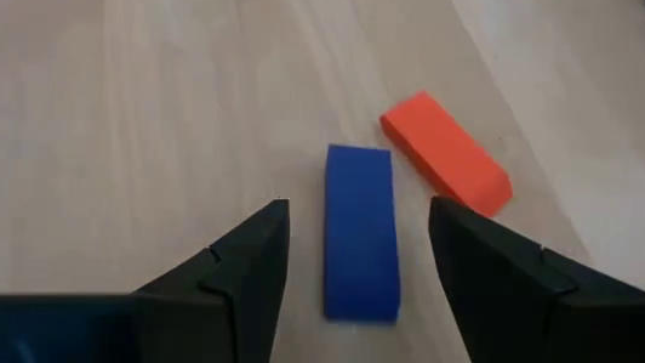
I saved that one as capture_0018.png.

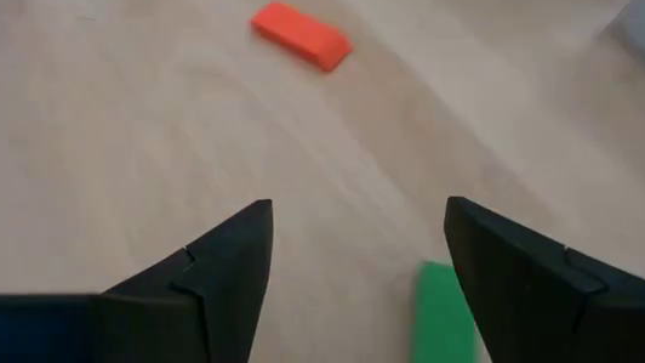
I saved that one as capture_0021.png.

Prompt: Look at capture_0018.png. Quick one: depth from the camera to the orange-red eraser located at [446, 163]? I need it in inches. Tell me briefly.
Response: Roughly 4.9 inches from the viewpoint.

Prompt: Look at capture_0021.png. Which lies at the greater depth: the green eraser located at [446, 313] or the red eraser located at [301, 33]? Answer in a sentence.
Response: The red eraser is more distant.

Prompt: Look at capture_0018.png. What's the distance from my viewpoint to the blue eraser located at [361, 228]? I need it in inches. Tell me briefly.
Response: Around 4.4 inches.

